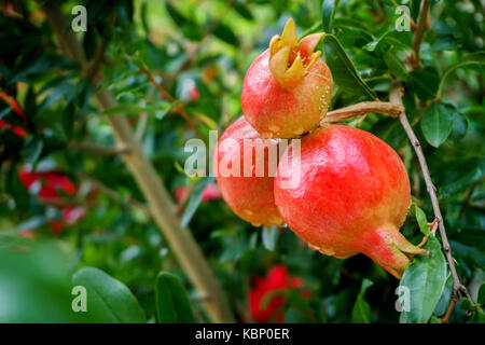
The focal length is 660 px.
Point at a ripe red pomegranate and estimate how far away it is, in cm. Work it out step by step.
Position in the image: (348, 197)
Opposite edges: (301, 142), (406, 265)
Size in the image = sqrt((406 - 301)^2 + (265 - 142)^2) = 162 px
Physical size: about 8.7 cm
Depth = focal length * physical size / size in the image = 660 * 8.7 / 162 = 35.4 cm
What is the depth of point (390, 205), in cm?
35.2
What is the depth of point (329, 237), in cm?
35.5
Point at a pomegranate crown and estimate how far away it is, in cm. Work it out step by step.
Position in the image: (292, 55)
Opposite edges: (280, 85), (292, 18)
Size in the image = sqrt((292 - 280)^2 + (85 - 18)^2) = 68 px
Physical size: about 3.6 cm
Depth = focal length * physical size / size in the image = 660 * 3.6 / 68 = 34.9 cm
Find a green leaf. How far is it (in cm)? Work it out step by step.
Position in the image: (425, 283)
Opposite edges: (415, 322), (435, 237)
Size in the image = sqrt((435 - 415)^2 + (322 - 237)^2) = 87 px
Physical size: about 4.5 cm
Depth = focal length * physical size / size in the image = 660 * 4.5 / 87 = 34.1 cm
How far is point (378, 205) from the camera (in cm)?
34.9
